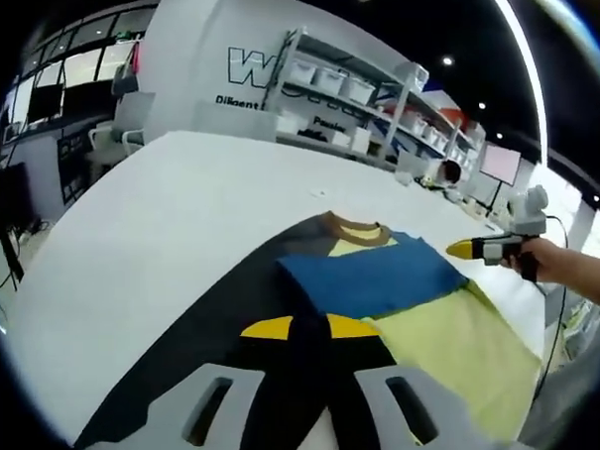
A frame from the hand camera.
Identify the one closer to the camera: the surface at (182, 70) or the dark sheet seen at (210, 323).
Looks like the dark sheet seen at (210, 323).
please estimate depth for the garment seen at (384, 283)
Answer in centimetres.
Roughly 22.8 cm.
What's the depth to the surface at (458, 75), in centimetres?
Close to 235.5 cm.
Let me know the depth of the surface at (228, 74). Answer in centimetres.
Depth: 188.2 cm.
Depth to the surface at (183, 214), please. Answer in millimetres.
Looks like 258 mm.
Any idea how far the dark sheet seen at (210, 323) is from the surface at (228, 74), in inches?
103.6 in or so.
